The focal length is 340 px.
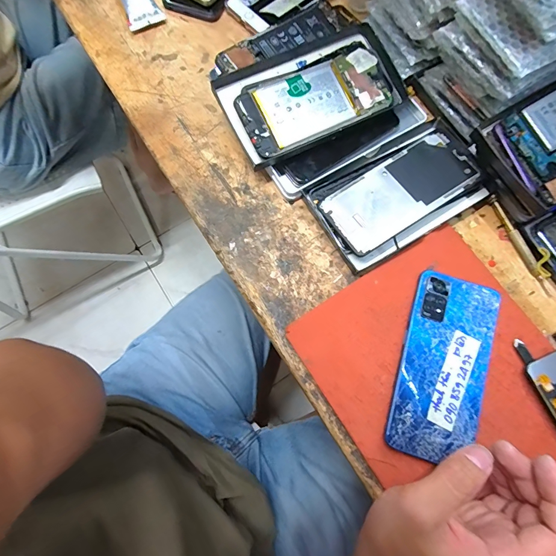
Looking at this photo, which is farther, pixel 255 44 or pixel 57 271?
pixel 57 271

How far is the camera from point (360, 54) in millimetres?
358

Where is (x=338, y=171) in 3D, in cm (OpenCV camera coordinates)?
(6.3, -11.2, 35.5)

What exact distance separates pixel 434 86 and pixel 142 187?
0.982m

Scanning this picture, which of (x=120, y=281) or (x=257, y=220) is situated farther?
(x=120, y=281)

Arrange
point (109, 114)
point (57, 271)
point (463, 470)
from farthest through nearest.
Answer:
point (57, 271) → point (109, 114) → point (463, 470)

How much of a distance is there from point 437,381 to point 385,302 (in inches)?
3.22

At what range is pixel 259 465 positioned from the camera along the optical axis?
0.458m

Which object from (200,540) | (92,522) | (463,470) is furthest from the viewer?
(200,540)

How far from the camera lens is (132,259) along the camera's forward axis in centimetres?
97.5

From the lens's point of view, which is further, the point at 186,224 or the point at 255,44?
the point at 186,224

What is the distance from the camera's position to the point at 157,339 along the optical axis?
0.501m

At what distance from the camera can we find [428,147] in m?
0.358

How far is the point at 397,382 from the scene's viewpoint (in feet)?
0.972

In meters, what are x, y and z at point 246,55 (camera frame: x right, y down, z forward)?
(-0.034, -0.240, 0.367)

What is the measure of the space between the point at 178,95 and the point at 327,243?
0.804ft

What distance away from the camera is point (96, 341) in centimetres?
102.5

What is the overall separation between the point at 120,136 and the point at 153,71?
37.1 centimetres

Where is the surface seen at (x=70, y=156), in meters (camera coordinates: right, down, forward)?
(-0.408, -0.239, 0.666)

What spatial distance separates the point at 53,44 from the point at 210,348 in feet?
1.971

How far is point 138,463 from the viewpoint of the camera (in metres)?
0.343

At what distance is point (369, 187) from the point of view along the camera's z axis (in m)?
0.349

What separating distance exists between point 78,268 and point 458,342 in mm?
1072
